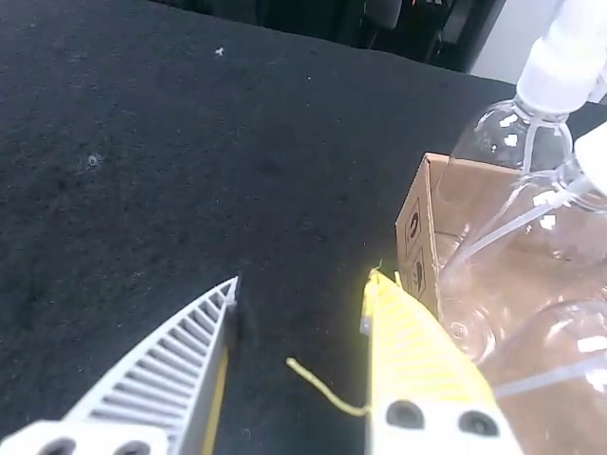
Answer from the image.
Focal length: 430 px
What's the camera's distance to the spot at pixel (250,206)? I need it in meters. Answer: Roughly 0.257 meters.
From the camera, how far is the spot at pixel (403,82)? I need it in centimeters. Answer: Approximately 38.2 centimeters.
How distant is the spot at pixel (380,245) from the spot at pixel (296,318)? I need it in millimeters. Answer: Roughly 71 millimeters in a straight line.
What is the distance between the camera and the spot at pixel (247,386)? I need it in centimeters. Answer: Approximately 18.3 centimeters.
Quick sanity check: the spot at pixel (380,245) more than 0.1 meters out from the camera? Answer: yep
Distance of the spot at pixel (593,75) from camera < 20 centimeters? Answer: yep
